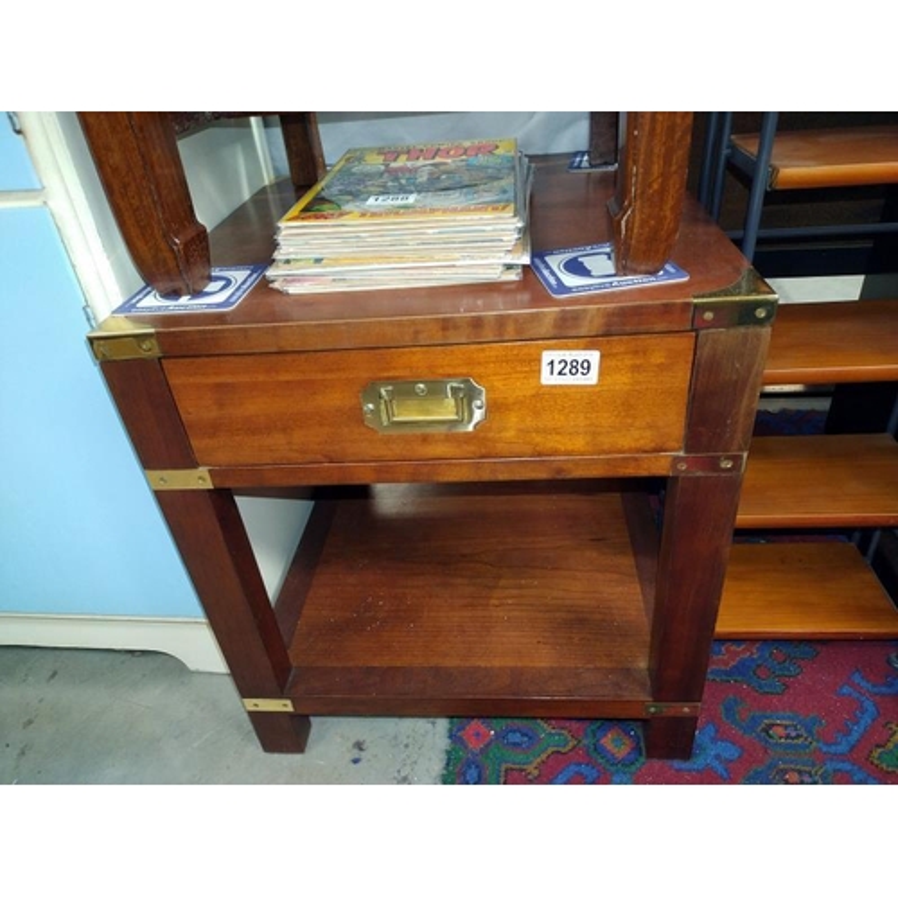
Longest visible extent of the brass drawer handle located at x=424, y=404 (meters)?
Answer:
I'd guess 0.086 meters.
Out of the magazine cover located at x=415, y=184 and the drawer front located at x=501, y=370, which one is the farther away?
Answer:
It's the magazine cover.
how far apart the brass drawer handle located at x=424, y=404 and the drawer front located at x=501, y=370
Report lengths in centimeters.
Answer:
~5.9 centimeters
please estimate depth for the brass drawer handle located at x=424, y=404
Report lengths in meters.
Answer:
I'd say 0.600 meters.
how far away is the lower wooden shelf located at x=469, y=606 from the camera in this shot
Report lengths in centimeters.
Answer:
Maybe 84.8 centimeters.
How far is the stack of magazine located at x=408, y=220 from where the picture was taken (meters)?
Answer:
Looks like 0.598 meters.
